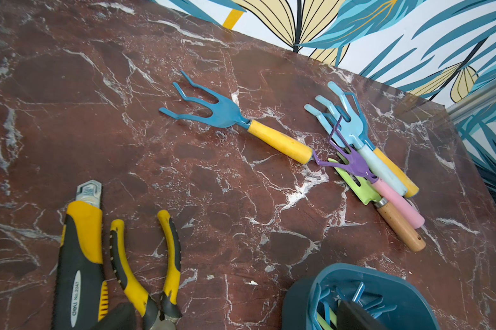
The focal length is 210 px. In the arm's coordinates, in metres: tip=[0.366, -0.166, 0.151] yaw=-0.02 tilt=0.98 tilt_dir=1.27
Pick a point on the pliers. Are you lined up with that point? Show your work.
Pliers: pixel (158, 316)
Going straight down, the gripper lands at: (183, 306)
Error right in the picture ≈ -0.023 m
Error up in the picture ≈ -0.007 m
Picture right, in the arm's axes = (cos(yaw), sin(yaw)) = (cos(-0.02), sin(-0.02)) = (1.000, -0.020)
Picture up, in the arm's axes = (-sin(yaw), cos(yaw)) = (0.020, 1.000)
Move = error right * picture right + error up * picture up = -0.023 * (1.000, -0.020) + (-0.007) * (0.020, 1.000) = (-0.023, -0.007) m
Goal = tip + move = (0.366, -0.166) + (-0.023, -0.007) = (0.343, -0.173) m
Length of the move = sqrt((-0.023)^2 + (-0.007)^2) = 0.024 m
Lined up (within 0.02 m)? 0.024 >= 0.02, so no
